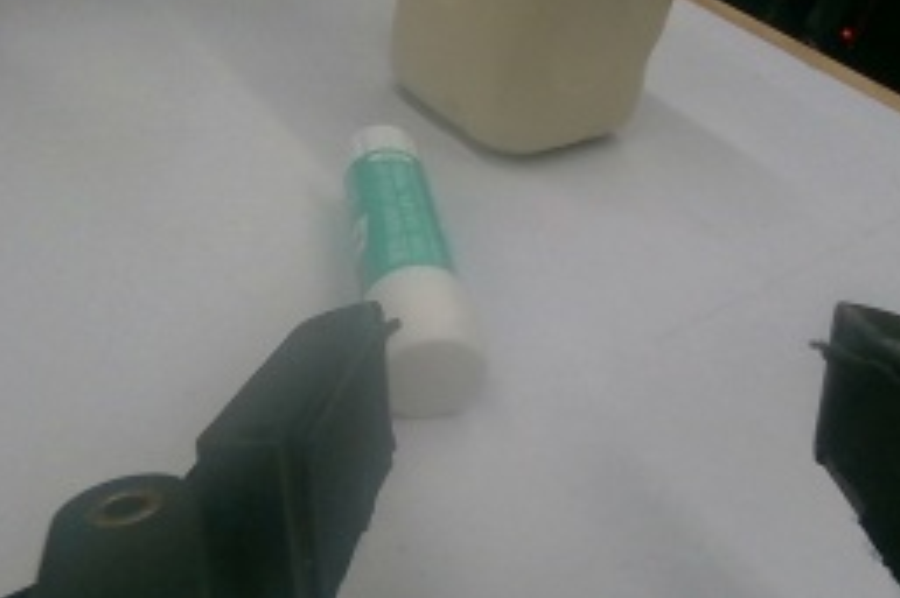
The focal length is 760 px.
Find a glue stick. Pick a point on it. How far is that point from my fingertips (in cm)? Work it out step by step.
Where the fingertips would meet: pixel (605, 379), depth ≈ 11.2 cm
Glue stick: pixel (435, 351), depth ≈ 16.5 cm
Forward = object depth − fingertip depth = 16.5 − 11.2 = 5.3 cm
Right of the fingertips ≈ -3.2 cm
Down from the fingertips ≈ -0.3 cm
Total distance = √(forward² + right² + down²) = √(5.3² + (-3.2)² + (-0.3)²) = 6.2 cm
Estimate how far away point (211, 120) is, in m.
0.254
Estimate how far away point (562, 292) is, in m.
0.227
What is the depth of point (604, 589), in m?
0.154
